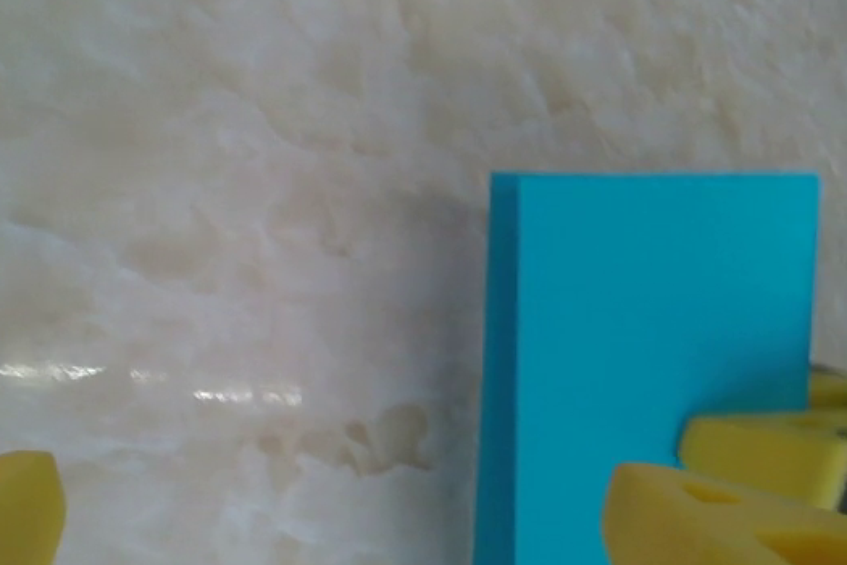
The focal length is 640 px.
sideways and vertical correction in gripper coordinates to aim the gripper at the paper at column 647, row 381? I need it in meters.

Right 0.089 meters and down 0.039 meters.

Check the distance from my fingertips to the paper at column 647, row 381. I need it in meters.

Approx. 0.125 meters.

